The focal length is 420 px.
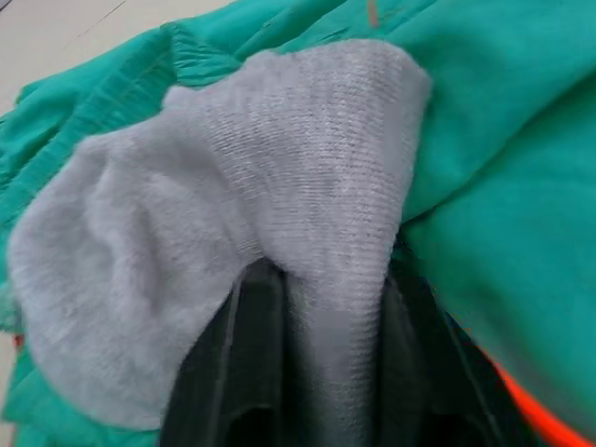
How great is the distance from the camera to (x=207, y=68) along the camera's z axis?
12.9cm

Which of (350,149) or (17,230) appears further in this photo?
(17,230)

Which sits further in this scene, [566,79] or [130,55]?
[130,55]

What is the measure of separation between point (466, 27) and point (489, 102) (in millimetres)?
17

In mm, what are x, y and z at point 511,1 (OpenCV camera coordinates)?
(43, -45, 85)

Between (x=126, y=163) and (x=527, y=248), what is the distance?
0.289 ft

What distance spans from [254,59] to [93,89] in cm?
7.7

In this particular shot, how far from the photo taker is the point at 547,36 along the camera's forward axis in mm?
79

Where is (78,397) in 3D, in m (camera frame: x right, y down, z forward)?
(-0.048, 0.038, 0.091)

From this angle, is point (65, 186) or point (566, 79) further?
point (65, 186)

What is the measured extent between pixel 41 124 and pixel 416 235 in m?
0.143

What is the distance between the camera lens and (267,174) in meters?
0.080

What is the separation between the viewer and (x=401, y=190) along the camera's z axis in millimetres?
80

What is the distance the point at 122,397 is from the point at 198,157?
0.054 meters

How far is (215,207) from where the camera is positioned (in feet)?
0.305

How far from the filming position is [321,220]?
7.3cm

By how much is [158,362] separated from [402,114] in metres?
0.071

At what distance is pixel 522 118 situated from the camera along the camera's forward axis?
8.1cm

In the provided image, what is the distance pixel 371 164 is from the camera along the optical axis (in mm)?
74

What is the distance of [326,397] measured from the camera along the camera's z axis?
0.072 metres

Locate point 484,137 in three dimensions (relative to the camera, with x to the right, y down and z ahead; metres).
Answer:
(0.037, -0.017, 0.084)
